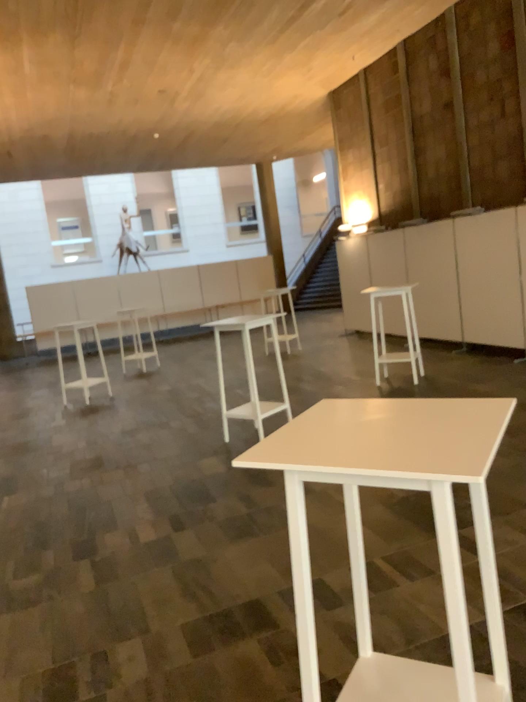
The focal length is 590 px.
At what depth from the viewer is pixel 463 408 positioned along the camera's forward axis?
5.28 feet

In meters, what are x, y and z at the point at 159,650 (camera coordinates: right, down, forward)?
(-0.46, 1.38, 2.66)

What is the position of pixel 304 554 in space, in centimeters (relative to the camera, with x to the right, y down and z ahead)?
(11, 53, 150)

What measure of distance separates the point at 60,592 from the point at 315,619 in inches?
61.0

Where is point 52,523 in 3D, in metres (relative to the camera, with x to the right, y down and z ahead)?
(-1.51, 1.30, 4.25)

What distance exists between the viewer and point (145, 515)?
4.15 meters

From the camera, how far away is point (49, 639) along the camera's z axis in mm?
2846

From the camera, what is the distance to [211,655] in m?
2.57

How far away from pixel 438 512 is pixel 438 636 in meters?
1.50

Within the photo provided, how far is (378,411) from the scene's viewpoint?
5.46ft

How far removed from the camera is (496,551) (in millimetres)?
2932

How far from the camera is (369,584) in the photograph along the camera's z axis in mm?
2869

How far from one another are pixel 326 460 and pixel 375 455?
0.39 feet

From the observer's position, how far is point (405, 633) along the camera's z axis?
251 cm

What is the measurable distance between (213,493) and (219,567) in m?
1.10

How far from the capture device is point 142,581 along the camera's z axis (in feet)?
10.7
